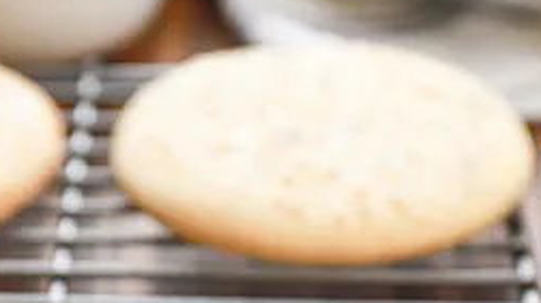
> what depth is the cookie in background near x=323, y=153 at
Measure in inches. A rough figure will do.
About 15in
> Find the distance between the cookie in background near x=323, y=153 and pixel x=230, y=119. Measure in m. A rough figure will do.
About 0.02m
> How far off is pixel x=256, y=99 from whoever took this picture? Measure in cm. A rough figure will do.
About 40cm
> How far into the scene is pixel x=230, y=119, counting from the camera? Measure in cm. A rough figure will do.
About 39cm
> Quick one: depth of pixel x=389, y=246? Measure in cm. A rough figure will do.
About 37cm
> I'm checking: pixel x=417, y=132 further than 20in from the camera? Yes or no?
No
